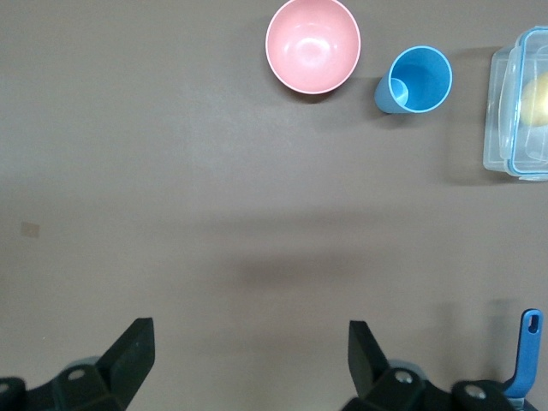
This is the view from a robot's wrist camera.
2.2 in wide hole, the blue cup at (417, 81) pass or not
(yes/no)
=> no
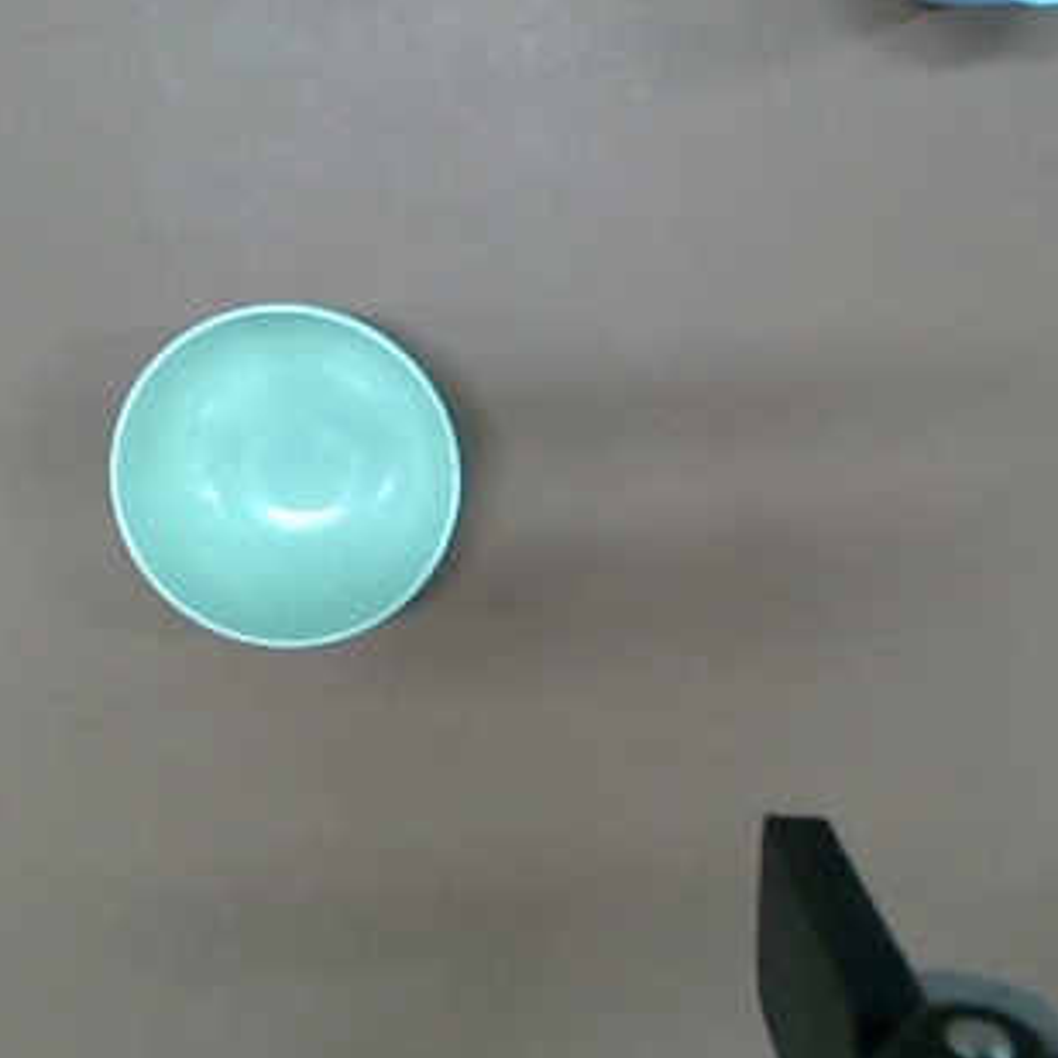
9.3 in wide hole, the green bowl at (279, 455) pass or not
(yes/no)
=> yes
